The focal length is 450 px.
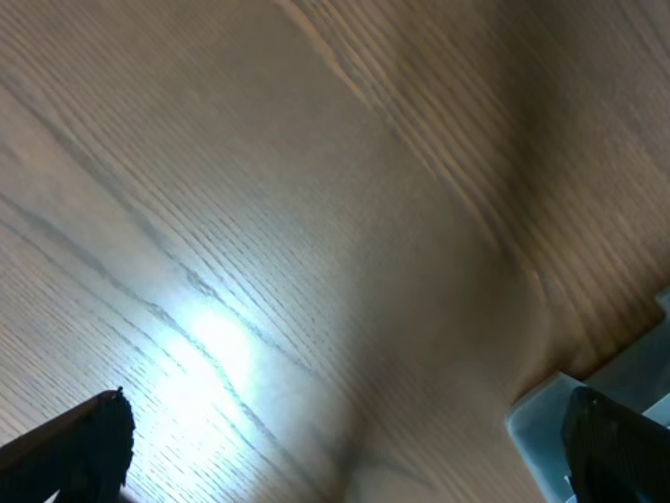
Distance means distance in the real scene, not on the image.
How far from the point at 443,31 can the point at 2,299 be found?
0.410m

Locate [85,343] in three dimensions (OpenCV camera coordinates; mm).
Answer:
(-206, 76, 374)

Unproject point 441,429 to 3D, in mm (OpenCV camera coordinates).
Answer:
(95, 158, 401)

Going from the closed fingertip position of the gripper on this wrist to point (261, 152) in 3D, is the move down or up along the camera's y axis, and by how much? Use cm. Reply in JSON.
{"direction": "up", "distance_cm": 11.1}

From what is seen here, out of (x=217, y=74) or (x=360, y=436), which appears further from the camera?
(x=360, y=436)

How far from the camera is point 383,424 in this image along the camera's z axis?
0.397 m

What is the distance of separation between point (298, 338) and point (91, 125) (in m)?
0.233

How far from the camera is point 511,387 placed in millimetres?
397

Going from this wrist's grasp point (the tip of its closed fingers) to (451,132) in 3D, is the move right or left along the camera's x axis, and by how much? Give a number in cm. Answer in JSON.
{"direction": "right", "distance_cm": 9.3}

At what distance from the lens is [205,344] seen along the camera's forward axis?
14.87 inches

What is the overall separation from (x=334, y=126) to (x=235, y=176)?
0.087 metres

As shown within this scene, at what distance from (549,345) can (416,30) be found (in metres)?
0.285

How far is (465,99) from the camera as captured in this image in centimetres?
35.6

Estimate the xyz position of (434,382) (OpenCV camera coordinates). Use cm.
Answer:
(8.7, 11.3, 39.3)

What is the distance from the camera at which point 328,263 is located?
371mm

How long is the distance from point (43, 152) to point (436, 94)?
1.009ft

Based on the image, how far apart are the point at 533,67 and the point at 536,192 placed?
0.098 meters

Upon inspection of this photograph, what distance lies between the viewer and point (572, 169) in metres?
0.369

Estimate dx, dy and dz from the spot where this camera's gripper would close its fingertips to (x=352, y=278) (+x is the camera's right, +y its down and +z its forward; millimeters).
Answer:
(15, -12, 279)

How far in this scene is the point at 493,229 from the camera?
14.72 inches

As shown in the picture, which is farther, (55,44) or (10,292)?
(10,292)

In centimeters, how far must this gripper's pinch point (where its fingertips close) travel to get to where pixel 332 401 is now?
31.1

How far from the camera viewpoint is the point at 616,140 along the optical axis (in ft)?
1.205

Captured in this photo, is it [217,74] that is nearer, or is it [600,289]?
[217,74]

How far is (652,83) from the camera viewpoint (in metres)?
0.362
